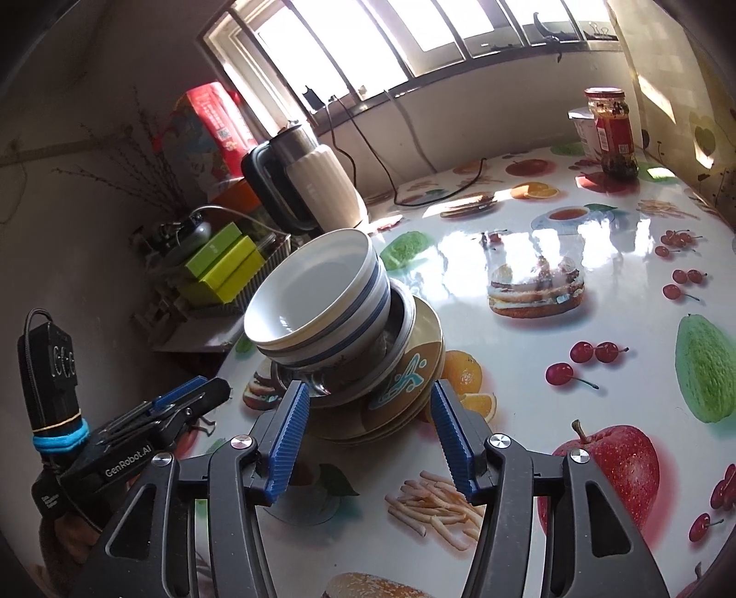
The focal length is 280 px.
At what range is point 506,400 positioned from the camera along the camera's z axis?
172mm

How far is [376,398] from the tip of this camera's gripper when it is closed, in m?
0.074

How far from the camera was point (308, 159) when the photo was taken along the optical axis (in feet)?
1.375

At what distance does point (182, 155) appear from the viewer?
58.8cm

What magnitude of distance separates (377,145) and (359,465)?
657 millimetres

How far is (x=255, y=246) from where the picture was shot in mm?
615

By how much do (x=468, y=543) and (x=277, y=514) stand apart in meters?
0.156

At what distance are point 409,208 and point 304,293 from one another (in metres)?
0.344

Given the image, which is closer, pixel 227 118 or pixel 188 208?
pixel 227 118

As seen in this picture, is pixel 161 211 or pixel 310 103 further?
pixel 161 211

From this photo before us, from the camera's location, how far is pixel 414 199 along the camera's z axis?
1.675ft

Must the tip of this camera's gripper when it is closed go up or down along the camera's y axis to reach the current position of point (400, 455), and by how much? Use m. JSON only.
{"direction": "down", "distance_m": 0.065}

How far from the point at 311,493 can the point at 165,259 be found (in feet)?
1.980

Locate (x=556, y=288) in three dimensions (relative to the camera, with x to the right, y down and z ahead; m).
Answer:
(0.168, -0.022, 0.210)

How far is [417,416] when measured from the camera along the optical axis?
0.657 ft

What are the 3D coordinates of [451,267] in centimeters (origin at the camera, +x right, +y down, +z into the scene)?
(9.5, -5.1, 30.5)

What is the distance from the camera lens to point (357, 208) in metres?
0.499

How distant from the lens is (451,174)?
52.4cm

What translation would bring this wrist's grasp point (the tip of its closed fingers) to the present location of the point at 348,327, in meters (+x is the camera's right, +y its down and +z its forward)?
(-0.012, -0.028, 0.034)

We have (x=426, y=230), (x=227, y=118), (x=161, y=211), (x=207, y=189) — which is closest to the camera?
(x=426, y=230)

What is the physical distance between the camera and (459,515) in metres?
0.132

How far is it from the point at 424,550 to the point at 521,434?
96 mm

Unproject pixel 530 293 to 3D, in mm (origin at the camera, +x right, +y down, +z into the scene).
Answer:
(145, -17, 222)

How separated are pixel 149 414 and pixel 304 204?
398mm

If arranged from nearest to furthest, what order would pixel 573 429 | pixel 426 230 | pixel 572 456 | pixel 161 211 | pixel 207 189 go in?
pixel 572 456 < pixel 573 429 < pixel 426 230 < pixel 207 189 < pixel 161 211

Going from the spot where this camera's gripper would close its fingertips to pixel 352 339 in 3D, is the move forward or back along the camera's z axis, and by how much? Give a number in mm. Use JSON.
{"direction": "forward", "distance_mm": 39}

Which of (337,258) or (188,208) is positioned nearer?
(337,258)
